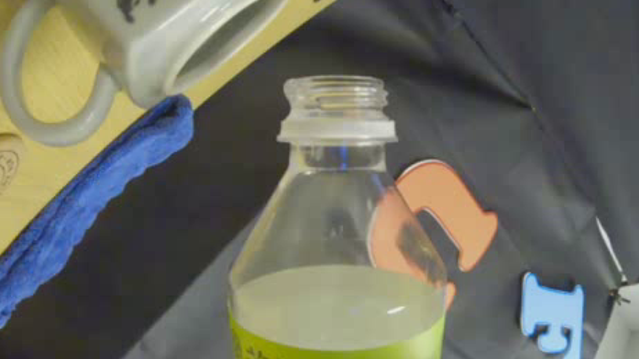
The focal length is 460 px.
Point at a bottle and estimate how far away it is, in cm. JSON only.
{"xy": [339, 275], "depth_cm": 10.6}
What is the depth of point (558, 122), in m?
0.83
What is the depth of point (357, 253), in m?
0.11
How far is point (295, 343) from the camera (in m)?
0.10
